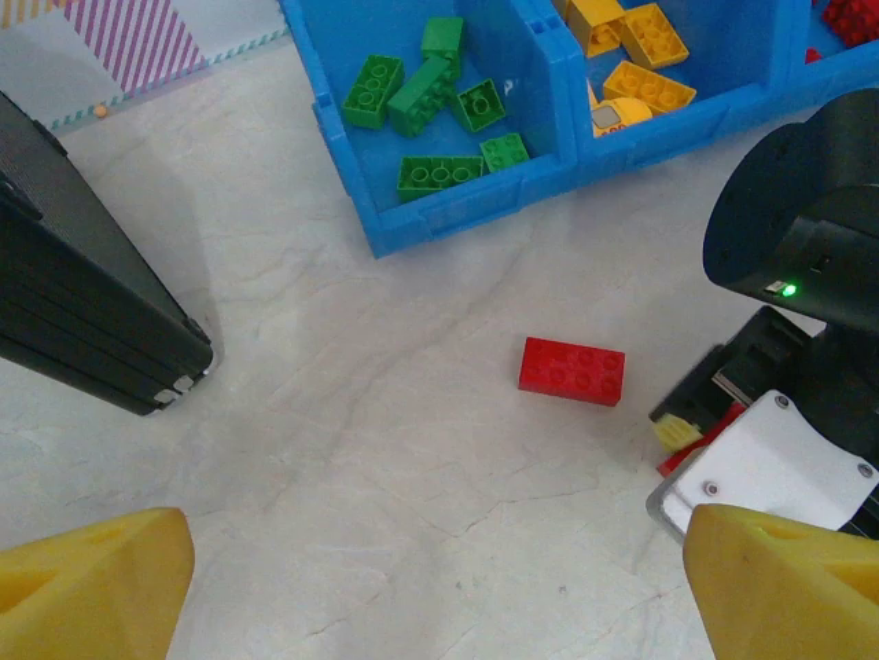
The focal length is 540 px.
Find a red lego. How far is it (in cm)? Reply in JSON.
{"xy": [556, 370], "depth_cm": 34.6}
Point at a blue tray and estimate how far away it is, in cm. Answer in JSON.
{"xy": [746, 68], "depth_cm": 37.4}
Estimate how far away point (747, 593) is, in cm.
7.6
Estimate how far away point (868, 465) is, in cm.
21.5
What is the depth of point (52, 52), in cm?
48.5
